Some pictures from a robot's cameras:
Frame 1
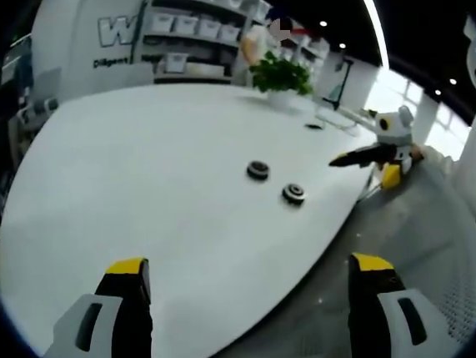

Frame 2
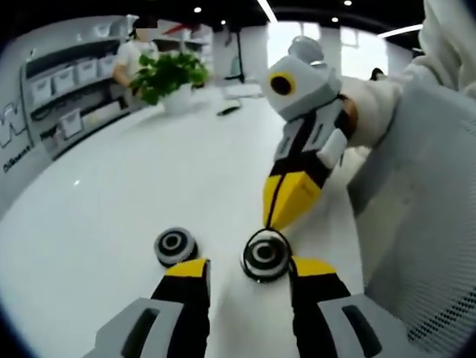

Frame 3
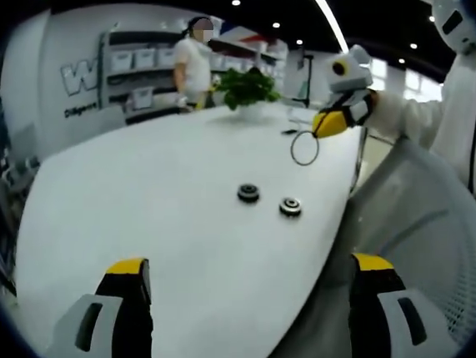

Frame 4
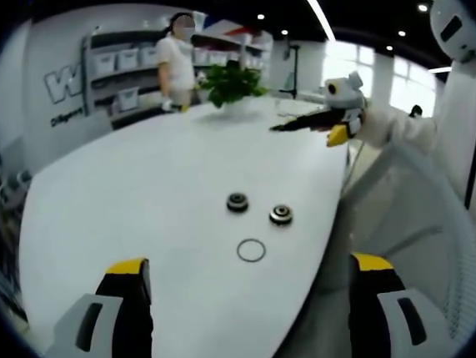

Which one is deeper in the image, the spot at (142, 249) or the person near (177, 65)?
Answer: the person near (177, 65)
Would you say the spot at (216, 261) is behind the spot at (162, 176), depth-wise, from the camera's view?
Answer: nope
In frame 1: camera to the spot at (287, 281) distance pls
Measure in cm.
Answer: 17.9 centimetres
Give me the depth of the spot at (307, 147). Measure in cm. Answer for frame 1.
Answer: 52.4 centimetres
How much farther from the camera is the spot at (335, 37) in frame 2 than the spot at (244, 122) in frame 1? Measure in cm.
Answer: 256.4 centimetres
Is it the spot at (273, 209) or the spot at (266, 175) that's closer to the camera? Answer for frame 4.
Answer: the spot at (273, 209)
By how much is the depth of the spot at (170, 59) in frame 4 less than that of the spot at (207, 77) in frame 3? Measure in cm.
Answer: 28.6 centimetres
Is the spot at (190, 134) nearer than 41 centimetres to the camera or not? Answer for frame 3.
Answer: nope
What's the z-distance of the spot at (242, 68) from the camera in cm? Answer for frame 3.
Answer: 294.6 centimetres
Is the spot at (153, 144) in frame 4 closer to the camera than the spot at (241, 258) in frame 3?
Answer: nope
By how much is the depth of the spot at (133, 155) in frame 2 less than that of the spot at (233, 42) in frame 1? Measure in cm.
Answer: 154.1 centimetres
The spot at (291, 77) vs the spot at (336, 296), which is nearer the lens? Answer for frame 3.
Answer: the spot at (336, 296)
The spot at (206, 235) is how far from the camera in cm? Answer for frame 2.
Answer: 18.4 centimetres
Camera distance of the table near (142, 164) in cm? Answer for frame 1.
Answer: 29.5 centimetres
